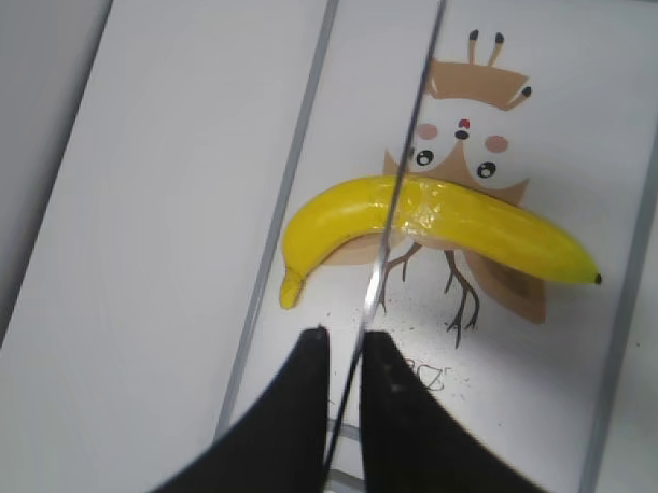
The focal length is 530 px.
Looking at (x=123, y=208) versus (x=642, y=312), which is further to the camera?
(x=123, y=208)

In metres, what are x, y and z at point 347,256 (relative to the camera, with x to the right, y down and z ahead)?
(0.012, 0.007, 0.339)

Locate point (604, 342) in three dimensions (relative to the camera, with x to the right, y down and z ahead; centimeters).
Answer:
(15.5, 5.4, 29.9)

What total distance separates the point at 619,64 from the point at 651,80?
0.020 m

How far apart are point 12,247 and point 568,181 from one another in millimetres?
404

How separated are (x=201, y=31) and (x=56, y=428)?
307mm

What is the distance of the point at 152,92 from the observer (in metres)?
0.392

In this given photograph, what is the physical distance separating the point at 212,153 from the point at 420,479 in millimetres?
337

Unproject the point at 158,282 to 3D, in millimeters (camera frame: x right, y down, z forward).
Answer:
(-121, 26, 380)

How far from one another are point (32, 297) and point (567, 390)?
0.376 metres

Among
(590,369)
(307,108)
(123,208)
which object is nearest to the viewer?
(590,369)

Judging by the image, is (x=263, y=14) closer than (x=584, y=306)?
No

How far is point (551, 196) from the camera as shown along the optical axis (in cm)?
31.3

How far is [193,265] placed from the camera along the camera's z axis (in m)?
0.374

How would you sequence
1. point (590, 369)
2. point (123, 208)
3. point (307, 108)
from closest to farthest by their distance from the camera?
point (590, 369)
point (307, 108)
point (123, 208)

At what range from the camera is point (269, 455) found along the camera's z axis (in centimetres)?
7.2

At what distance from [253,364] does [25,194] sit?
227 millimetres

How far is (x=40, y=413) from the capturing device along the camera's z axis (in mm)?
398

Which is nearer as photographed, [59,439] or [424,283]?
[424,283]

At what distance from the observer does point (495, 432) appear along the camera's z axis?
309 mm

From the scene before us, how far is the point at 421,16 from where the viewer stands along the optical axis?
34.2 cm

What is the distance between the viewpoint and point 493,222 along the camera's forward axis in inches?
11.36

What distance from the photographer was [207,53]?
1.254 feet
